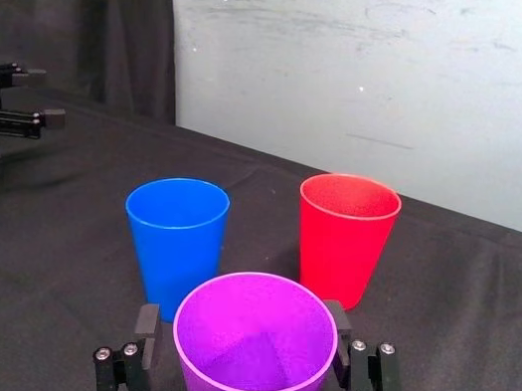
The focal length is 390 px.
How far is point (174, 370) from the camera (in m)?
0.229
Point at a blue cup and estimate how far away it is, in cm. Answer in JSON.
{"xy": [177, 238], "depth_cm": 21.8}
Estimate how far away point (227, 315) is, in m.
0.183
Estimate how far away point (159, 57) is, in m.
0.887
